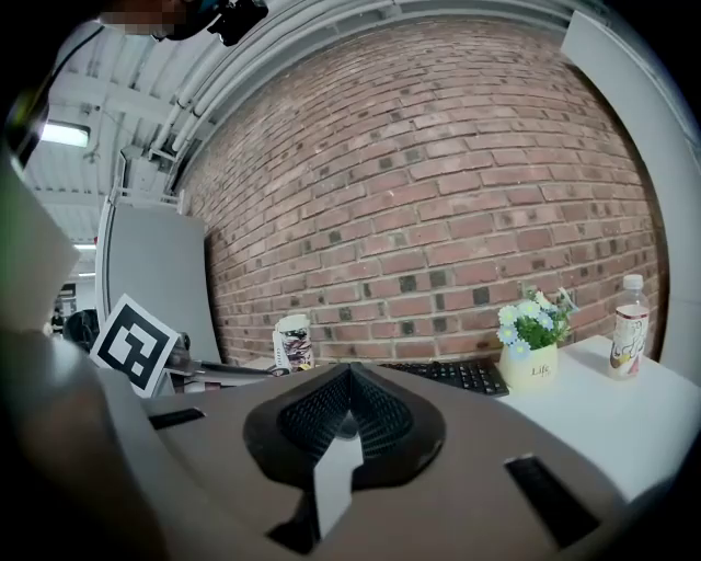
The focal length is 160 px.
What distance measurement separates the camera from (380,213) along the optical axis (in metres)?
0.429

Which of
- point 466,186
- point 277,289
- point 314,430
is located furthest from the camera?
point 277,289

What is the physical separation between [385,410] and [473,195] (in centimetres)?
48.1

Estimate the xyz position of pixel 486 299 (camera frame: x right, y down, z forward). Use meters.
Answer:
(0.329, 0.044, 0.336)

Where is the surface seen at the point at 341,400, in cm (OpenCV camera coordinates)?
(-0.7, 7.6, 9.3)

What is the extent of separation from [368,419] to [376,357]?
401 mm

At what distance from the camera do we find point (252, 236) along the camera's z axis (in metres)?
0.633

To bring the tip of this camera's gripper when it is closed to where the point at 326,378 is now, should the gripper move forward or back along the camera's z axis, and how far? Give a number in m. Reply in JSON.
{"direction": "back", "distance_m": 0.020}

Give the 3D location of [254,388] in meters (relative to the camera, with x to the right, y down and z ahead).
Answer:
(-0.048, 0.053, 0.067)

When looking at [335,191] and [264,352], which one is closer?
[335,191]

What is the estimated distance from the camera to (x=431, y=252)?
38.4 centimetres

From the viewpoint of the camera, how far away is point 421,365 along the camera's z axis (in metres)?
0.362

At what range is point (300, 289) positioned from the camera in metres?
0.542

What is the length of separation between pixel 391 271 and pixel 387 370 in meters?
0.347

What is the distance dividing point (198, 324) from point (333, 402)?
0.953 m

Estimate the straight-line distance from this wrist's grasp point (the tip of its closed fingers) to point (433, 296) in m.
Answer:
0.351

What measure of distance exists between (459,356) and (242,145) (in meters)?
1.362

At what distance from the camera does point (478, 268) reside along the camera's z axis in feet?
1.122

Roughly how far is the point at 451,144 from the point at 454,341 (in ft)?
1.745

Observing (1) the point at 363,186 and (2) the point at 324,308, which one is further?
(2) the point at 324,308

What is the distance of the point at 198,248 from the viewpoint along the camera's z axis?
0.691 m

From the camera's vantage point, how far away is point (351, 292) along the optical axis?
47.2cm

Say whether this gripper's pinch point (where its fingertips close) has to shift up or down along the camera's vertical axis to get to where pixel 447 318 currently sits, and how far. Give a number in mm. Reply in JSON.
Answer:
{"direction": "down", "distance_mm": 39}

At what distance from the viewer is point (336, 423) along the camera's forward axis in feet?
0.283

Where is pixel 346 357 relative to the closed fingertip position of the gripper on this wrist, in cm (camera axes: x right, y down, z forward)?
(-0.8, 18.3, 38.0)

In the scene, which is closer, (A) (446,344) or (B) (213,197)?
(A) (446,344)

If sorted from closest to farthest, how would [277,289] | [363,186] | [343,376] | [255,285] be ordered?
[343,376], [363,186], [277,289], [255,285]
